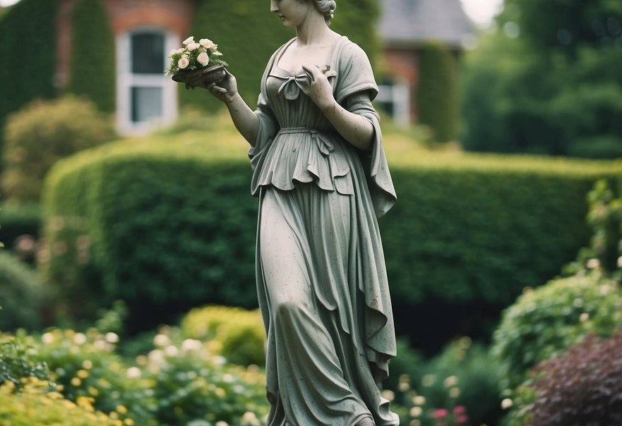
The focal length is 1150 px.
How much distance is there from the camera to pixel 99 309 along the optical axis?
17052 mm

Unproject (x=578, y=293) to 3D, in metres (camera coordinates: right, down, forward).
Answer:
(2.56, 0.77, 11.03)

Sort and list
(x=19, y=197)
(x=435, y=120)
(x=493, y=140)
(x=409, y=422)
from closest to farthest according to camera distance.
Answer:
(x=409, y=422) < (x=19, y=197) < (x=435, y=120) < (x=493, y=140)

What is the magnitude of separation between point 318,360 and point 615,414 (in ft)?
9.74

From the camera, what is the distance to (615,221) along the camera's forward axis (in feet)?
49.5

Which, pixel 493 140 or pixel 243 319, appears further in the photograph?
pixel 493 140

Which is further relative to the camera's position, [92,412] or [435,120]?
[435,120]

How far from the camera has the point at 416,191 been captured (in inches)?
642

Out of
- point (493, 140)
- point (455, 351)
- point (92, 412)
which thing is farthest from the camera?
point (493, 140)

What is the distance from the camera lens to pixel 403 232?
53.0 feet

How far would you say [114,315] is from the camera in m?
12.0

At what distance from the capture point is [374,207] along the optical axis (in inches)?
239

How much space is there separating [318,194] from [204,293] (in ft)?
33.8

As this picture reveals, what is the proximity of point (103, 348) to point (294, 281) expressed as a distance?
519 centimetres

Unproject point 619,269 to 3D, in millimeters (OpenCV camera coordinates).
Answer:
(3756, 684, 14073)

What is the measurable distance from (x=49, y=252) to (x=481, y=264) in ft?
22.6

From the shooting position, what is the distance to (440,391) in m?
13.7

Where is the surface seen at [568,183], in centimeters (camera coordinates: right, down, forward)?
(379, -43, 1698)

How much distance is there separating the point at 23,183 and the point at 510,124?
1824 centimetres

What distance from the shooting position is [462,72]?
38.8 metres

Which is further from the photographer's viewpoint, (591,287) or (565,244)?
(565,244)

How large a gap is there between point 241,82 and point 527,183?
7.75m

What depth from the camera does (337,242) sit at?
583 centimetres
